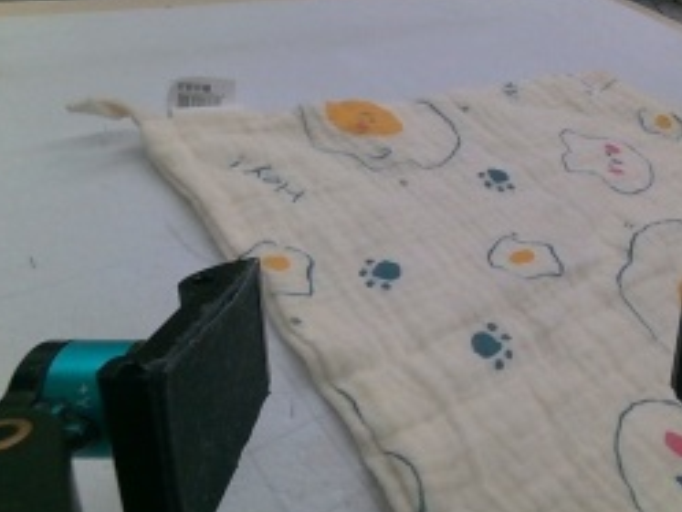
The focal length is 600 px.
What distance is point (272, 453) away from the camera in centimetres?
15.4

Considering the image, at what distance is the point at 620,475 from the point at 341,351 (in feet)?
0.287

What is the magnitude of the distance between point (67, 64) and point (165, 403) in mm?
276

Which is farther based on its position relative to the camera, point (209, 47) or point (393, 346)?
point (209, 47)

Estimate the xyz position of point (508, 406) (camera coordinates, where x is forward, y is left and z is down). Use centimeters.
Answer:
(17.1, -5.0, 4.5)

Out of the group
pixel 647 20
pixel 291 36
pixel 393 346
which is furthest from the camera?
pixel 647 20

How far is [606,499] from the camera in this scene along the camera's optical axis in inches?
5.90

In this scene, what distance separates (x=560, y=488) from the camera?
15.1 centimetres

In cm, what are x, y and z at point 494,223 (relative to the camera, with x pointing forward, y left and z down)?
(24.0, -6.3, -1.4)

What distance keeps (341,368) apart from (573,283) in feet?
0.323

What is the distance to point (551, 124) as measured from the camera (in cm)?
31.6

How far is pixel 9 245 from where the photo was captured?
0.663ft

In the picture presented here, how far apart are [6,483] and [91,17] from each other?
1.113 feet

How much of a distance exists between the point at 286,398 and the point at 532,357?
7.9 centimetres

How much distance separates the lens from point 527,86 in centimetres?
34.9

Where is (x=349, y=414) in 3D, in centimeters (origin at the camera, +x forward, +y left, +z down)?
(16.4, -0.3, 4.4)

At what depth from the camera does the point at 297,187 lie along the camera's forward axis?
24.3cm

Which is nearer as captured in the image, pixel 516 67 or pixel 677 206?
pixel 677 206

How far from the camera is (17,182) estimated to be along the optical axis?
227 mm

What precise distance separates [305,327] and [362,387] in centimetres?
2.8

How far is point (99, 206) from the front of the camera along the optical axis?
0.725 feet

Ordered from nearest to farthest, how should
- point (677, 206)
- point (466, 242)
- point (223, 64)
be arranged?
point (466, 242), point (677, 206), point (223, 64)

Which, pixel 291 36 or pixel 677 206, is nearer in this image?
pixel 677 206
